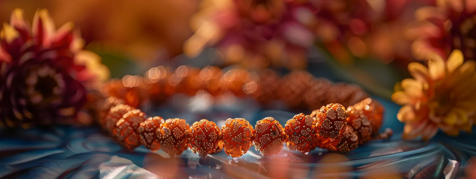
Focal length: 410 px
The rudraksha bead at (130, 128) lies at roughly 10.4 centimetres from the camera.
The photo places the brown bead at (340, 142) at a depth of 10.1 centimetres.
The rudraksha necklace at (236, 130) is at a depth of 9.8 centimetres.
